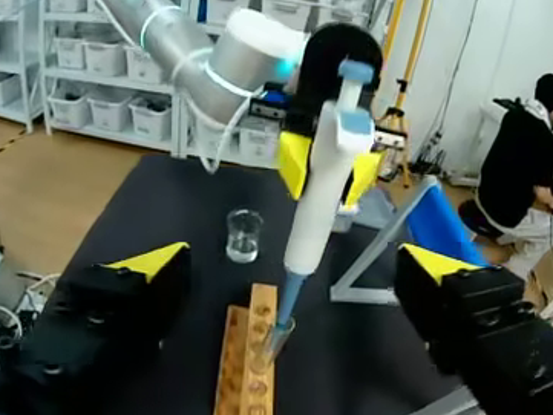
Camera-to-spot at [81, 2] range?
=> 5.1 feet
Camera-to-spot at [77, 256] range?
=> 1.7 feet
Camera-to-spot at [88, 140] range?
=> 7.1 feet
